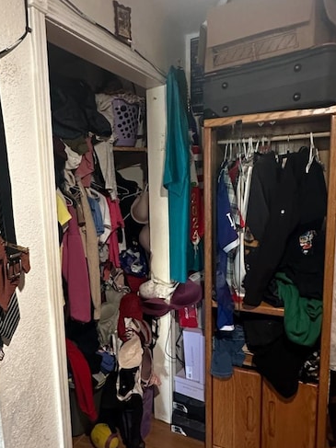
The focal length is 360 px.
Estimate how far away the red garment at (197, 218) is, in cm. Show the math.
Edges: (196, 185), (196, 244)
Real size ≈ 32.1 cm
Size in pixels = 244 - 185 = 59 px
Distance = focal length * real size / size in pixels = 360 * 32.1 / 59 = 195.9 cm
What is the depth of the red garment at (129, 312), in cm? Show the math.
Edges: (129, 292), (123, 340)
Real size ≈ 27.4 cm
Size in pixels = sqrt((129 - 123)^2 + (340 - 292)^2) = 48 px
Distance = focal length * real size / size in pixels = 360 * 27.4 / 48 = 205.5 cm
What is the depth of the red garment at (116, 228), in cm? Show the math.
Edges: (114, 199), (116, 268)
Real size ≈ 37.2 cm
Size in pixels = sqrt((116 - 114)^2 + (268 - 199)^2) = 69 px
Distance = focal length * real size / size in pixels = 360 * 37.2 / 69 = 194.1 cm
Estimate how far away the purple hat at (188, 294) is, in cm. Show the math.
Edges: (171, 295), (202, 295)
Real size ≈ 17.3 cm
Size in pixels = 202 - 171 = 31 px
Distance = focal length * real size / size in pixels = 360 * 17.3 / 31 = 200.9 cm
